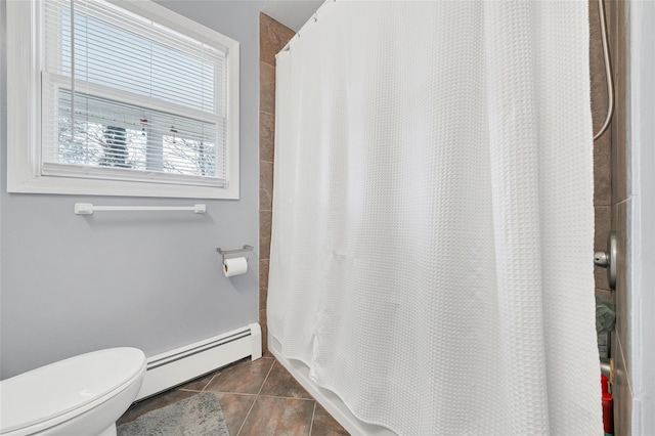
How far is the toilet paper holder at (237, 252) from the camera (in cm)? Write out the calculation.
Edges: (216, 251), (253, 248)
Actual size ≈ 22.7 cm
Apparent size = √((253 - 216)² + (251 - 248)²) = 37 px
Focal length ≈ 240 px
Distance from the camera = focal length × actual size / apparent size = 240 × 22.7 / 37 = 147.2 cm
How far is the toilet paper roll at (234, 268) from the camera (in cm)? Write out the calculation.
Edges: (222, 267), (247, 267)
Actual size ≈ 14.8 cm
Apparent size = 247 - 222 = 25 px
Distance from the camera = focal length × actual size / apparent size = 240 × 14.8 / 25 = 142.1 cm
